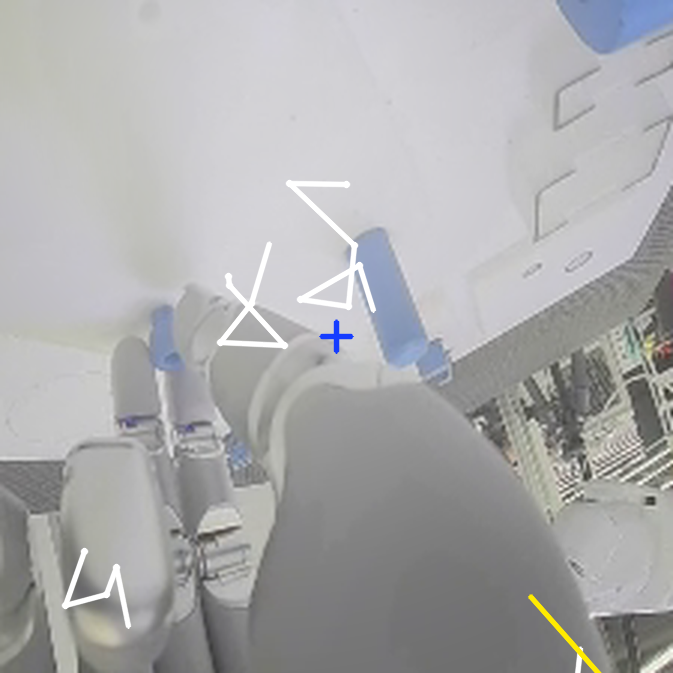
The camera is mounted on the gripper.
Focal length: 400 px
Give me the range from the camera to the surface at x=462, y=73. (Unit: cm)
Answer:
~11.6 centimeters
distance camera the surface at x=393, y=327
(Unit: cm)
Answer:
~13.7 centimeters
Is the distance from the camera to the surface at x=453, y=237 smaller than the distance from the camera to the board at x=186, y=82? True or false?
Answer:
false
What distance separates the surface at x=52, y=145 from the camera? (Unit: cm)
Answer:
~7.8 centimeters
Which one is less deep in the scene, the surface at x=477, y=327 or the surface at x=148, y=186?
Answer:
the surface at x=148, y=186
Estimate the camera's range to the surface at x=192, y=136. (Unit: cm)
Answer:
~9.8 centimeters
